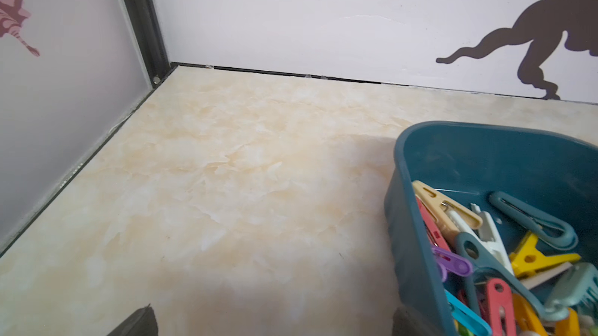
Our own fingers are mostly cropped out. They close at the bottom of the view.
Is the dark teal storage box at column 563, row 175 left or right of the robot hand?
Answer:
Right.
After going 8 inches forward, am I still short of the dark teal storage box at column 563, row 175?
Answer:
No.
How much do the fingers need to go left or right to get in line with the blue clothespin at column 528, row 215?
Answer:
8.4 inches right.
